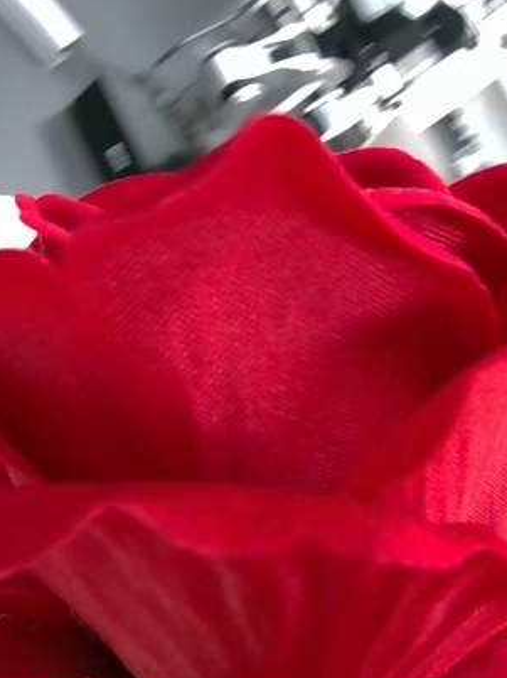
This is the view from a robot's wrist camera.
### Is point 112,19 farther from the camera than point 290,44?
yep

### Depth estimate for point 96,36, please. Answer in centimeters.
288

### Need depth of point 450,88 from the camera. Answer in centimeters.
290

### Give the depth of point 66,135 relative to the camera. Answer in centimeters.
227

